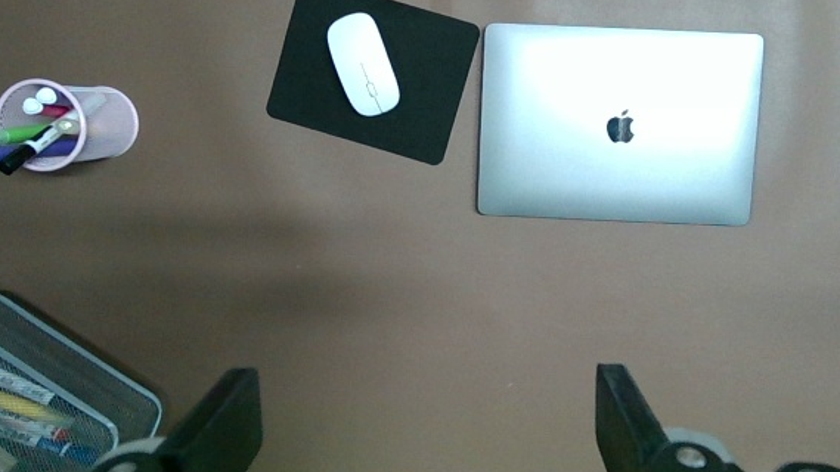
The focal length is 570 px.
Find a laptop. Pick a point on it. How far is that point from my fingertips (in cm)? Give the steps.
Where the fingertips would meet: pixel (430, 378), depth ≈ 16.4 cm
Laptop: pixel (611, 123), depth ≈ 62.9 cm
Forward = object depth − fingertip depth = 62.9 − 16.4 = 46.5 cm
Right of the fingertips ≈ 17.0 cm
Down from the fingertips ≈ -10.6 cm
Straight-line distance = √(forward² + right² + down²) = √(46.5² + 17.0² + (-10.6)²) = 50.6 cm
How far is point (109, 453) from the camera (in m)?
0.624
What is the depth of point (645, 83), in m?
0.625
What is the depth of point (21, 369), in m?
0.606
